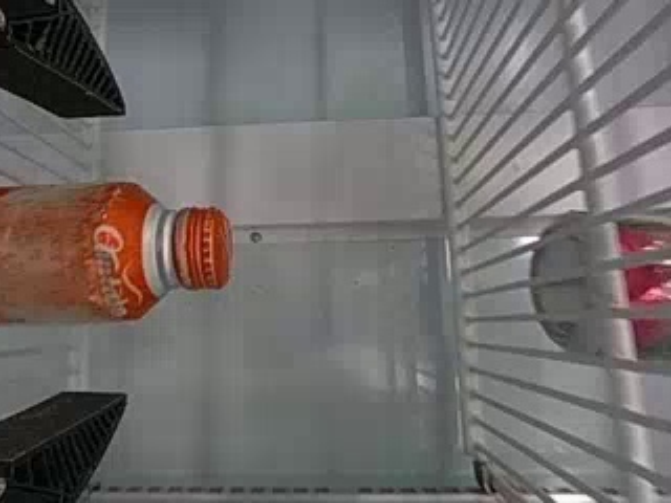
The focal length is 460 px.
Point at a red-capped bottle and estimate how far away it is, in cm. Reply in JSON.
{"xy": [55, 254], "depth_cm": 18.2}
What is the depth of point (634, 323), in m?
0.170
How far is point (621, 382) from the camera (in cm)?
15.6
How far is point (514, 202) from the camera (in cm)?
34.2
